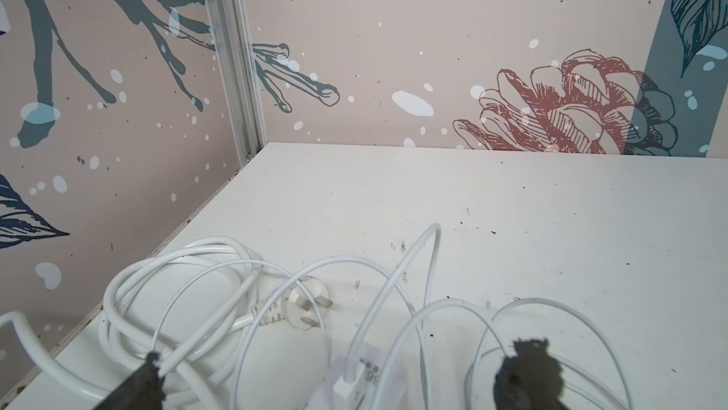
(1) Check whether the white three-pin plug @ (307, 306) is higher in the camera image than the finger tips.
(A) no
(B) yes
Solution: B
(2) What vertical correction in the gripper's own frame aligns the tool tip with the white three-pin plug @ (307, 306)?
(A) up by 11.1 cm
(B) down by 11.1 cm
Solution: B
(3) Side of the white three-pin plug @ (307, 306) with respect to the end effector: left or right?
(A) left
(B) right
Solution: A
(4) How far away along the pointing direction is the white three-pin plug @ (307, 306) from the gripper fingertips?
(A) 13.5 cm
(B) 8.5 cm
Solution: A
